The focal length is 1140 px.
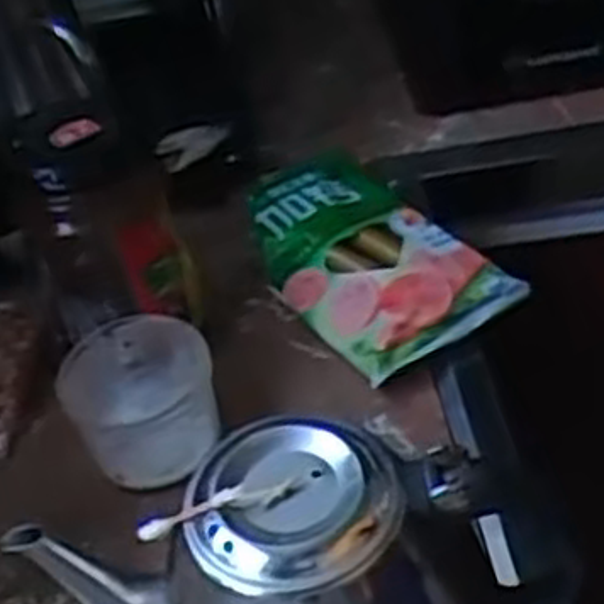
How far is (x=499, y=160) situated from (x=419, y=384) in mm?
232

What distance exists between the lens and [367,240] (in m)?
0.714

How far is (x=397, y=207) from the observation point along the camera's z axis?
734 millimetres

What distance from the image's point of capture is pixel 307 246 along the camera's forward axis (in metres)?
0.711

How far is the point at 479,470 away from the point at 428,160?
0.411m

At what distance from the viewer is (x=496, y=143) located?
0.817 meters

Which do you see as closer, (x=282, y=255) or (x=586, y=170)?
(x=282, y=255)

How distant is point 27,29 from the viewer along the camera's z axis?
757 mm

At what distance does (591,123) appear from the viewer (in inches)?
32.60

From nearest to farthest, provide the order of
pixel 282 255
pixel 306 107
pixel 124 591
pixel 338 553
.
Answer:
1. pixel 338 553
2. pixel 124 591
3. pixel 282 255
4. pixel 306 107

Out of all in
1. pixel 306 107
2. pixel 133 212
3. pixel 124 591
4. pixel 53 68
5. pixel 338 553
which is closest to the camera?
pixel 338 553

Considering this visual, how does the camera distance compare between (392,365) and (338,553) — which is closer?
(338,553)

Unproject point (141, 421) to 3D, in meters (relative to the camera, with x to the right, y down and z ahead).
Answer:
(-0.082, 0.061, 0.596)

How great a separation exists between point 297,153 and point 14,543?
470 millimetres

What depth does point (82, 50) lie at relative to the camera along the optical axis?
736 mm

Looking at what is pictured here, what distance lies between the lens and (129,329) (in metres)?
0.628

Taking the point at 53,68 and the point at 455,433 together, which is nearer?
the point at 455,433

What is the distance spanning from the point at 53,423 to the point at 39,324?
0.200 ft

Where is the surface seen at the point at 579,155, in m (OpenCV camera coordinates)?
(0.204, -0.108, 0.828)

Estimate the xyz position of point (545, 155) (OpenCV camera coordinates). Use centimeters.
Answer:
(17.8, -10.7, 82.3)

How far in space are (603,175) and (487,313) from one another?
0.223m

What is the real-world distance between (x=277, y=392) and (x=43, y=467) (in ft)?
0.470

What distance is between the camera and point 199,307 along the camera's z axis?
69.2 centimetres
